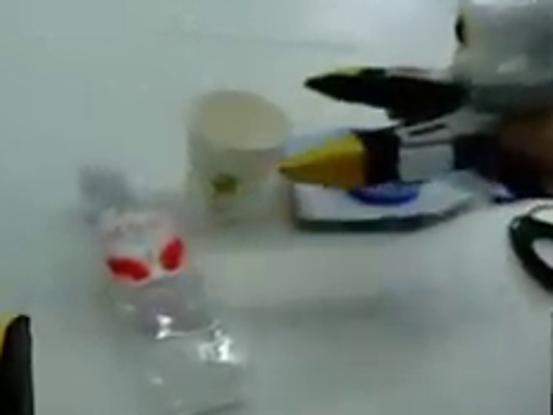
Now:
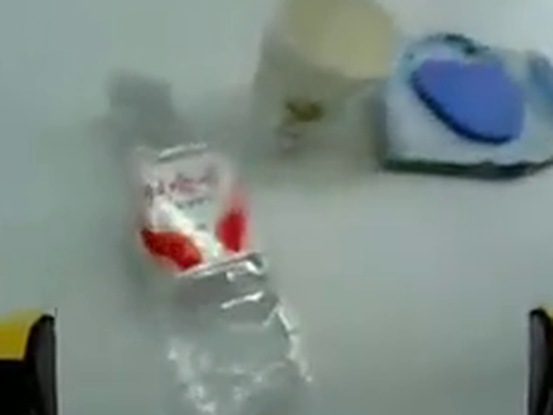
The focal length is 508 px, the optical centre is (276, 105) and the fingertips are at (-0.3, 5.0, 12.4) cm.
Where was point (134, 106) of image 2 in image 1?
[98, 193]
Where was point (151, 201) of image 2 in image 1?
[110, 241]
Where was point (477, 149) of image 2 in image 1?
[382, 207]
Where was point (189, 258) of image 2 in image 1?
[140, 273]
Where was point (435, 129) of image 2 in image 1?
[341, 195]
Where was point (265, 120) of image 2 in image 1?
[200, 200]
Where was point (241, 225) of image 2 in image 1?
[180, 250]
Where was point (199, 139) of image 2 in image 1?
[148, 217]
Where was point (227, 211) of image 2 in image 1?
[168, 241]
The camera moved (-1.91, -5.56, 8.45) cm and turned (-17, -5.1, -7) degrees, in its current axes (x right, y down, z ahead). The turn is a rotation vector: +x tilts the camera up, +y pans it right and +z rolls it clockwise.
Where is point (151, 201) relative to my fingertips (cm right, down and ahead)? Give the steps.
In image 1: (110, 241)
Lens distortion: large, but it mostly cancels out here
Corrected for the turn = (110, 241) rotated by (17, 5.1, 7) degrees = (157, 69)
Shift in y = 69 − 201 = -132 px
Pixels from centre = 69 − 105 = -36 px
Depth = (focal length × move down − pixels from centre × move ahead) / shift = (508 × (-5.56) − (-36) × 8.45) / (-132) = (-2824.48 − (-304.2)) / (-132) = -2520.28 / (-132) = 19.1 cm
Right of the camera ≈ -4.9 cm
Down from the camera ≈ 3.7 cm
Offset = (right, down, depth) − fingertips = (-4.9, 3.7, 19.1) − (-0.3, 5.0, 12.4) = (-4.6, -1.3, 6.7) cm
Is that point where the fingertips would close? no
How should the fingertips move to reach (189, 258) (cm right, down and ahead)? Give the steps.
In image 1: (140, 273)
Lens distortion: large, but it mostly cancels out here
Corrected for the turn = (140, 273) rotated by (17, 5.1, 7) degrees = (183, 101)
Shift in y = 101 − 258 = -157 px
Pixels from centre = 101 − 105 = -4 px
Depth = (focal length × move down − pixels from centre × move ahead) / shift = (508 × (-5.56) − (-4) × 8.45) / (-157) = (-2824.48 − (-33.8)) / (-157) = -2790.68 / (-157) = 17.8 cm
Right of the camera ≈ -3.2 cm
Down from the camera ≈ 5.6 cm
Offset = (right, down, depth) − fingertips = (-3.2, 5.6, 17.8) − (-0.3, 5.0, 12.4) = (-2.9, 0.6, 5.4) cm
Is that point where the fingertips would close? no
